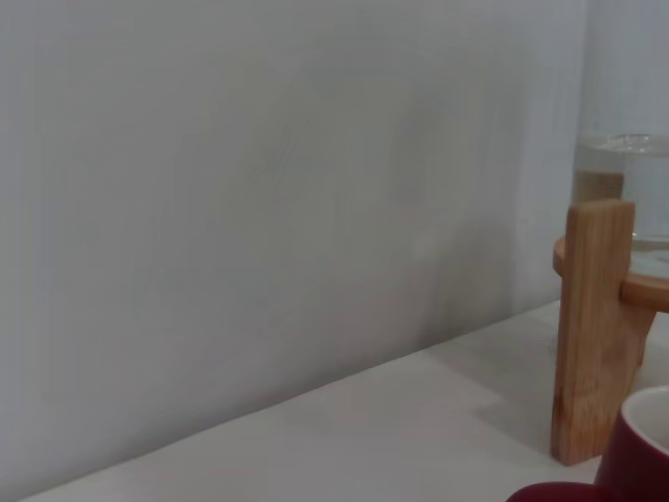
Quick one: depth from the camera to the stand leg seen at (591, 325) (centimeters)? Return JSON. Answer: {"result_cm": 32.5}
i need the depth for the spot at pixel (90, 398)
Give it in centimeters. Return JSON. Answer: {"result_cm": 35.4}
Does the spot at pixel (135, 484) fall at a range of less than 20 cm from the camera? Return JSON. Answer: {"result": false}
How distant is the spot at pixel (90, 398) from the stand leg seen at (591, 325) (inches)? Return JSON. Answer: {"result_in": 10.6}
